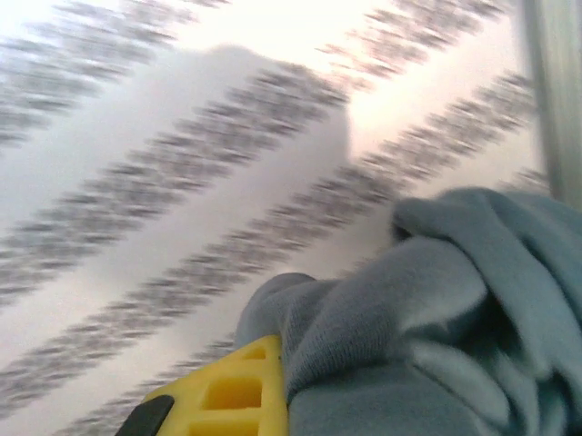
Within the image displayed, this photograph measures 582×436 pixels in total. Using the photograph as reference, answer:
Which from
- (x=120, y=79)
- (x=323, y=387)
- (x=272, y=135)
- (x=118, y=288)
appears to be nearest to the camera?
(x=323, y=387)

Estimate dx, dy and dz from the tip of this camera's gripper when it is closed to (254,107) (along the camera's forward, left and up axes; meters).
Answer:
(0.271, 0.038, 0.152)

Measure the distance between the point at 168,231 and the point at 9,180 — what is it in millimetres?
160

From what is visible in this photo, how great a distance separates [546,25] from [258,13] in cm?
29.1

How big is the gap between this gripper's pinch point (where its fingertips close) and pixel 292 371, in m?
0.022

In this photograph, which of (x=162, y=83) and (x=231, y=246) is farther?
(x=231, y=246)

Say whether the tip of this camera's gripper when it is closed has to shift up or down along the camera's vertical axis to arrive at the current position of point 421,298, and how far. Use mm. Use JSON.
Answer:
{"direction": "up", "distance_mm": 19}

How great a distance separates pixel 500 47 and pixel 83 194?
0.471 meters

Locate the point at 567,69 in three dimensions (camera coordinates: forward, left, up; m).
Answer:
(0.377, -0.294, 0.162)

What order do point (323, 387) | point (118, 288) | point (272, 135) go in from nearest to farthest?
point (323, 387) < point (272, 135) < point (118, 288)

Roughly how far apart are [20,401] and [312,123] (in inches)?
21.03

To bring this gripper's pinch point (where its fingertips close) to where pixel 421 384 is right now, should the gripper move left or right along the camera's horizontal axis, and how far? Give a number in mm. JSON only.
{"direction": "right", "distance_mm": 24}

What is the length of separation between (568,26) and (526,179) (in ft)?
0.606

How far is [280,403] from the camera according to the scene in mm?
62

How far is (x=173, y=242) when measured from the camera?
0.418 m

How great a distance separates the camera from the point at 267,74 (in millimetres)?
352

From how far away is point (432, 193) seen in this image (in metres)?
0.454

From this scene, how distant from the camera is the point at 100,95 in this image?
332 millimetres

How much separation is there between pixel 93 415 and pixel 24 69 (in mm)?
470

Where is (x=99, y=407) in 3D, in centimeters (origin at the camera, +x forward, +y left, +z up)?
(51.3, 27.8, -26.9)

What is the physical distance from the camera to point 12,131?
33.2 centimetres

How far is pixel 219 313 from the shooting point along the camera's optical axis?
47.8 centimetres

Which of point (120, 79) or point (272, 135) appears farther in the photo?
point (272, 135)

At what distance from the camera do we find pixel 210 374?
0.235ft

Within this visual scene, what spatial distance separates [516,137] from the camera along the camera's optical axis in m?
0.438

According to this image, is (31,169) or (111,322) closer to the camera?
(31,169)

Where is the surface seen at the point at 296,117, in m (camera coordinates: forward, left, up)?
(0.377, -0.006, 0.110)
